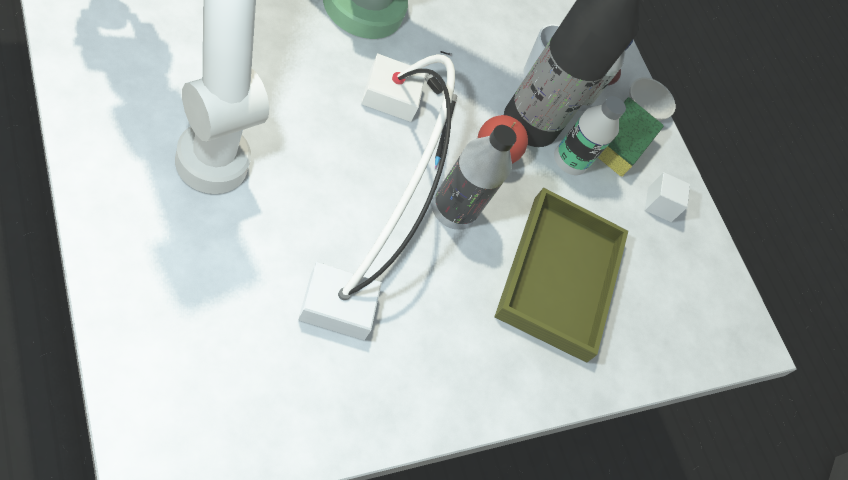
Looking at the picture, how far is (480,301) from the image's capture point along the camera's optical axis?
114.5 centimetres

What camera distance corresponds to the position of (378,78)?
1221 millimetres

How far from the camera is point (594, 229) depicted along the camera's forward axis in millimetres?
1259

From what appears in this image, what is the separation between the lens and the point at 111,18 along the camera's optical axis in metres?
1.171

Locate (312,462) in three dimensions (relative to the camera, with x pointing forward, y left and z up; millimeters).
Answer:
(974, 121, -242)

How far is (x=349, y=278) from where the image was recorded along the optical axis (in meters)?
1.061

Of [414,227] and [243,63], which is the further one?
[414,227]

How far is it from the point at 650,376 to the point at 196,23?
0.768m

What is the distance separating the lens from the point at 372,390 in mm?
1038

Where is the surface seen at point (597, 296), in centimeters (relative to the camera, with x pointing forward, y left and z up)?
(120.6, -23.4, -7.6)

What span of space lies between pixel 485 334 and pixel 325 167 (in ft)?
0.982

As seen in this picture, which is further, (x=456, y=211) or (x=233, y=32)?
(x=456, y=211)

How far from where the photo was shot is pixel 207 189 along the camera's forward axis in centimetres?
108.1

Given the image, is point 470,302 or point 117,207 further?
point 470,302

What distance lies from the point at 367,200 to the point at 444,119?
147mm

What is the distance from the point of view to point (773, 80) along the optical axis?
8.557 feet

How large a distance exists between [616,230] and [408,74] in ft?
1.177
